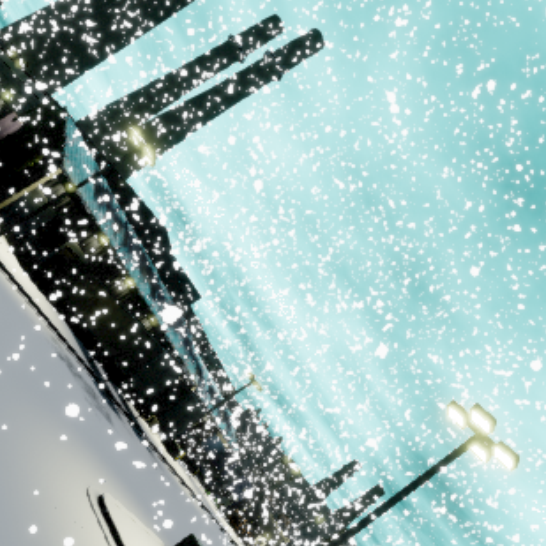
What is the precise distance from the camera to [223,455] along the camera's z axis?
7231cm

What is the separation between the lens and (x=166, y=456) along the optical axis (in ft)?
141

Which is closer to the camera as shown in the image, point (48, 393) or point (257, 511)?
point (48, 393)

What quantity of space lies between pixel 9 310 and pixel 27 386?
22.1 ft

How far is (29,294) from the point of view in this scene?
92.9 feet

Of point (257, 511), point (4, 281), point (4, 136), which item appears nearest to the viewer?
point (4, 281)

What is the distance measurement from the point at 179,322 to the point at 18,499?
41933 millimetres

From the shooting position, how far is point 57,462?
13.9 metres

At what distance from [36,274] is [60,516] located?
34040 mm

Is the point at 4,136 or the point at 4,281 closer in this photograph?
the point at 4,281

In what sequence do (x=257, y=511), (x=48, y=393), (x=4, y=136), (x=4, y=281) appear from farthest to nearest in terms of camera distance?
(x=257, y=511)
(x=4, y=136)
(x=4, y=281)
(x=48, y=393)

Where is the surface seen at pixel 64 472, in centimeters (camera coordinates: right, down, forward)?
(-551, 526, 1388)

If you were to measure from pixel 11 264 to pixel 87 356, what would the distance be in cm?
863

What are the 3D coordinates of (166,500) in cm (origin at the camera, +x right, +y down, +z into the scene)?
(-577, 1229, 2856)

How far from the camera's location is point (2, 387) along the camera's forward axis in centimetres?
1377

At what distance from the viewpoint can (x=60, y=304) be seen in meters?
40.9

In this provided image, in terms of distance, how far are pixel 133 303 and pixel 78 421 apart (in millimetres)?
29863

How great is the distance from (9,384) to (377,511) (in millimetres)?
10750

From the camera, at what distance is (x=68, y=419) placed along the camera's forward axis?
61.2ft

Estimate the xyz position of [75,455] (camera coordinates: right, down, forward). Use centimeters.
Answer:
(-609, 558, 1625)

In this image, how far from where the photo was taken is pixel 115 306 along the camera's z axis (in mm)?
36822

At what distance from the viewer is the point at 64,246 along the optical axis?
1715 inches
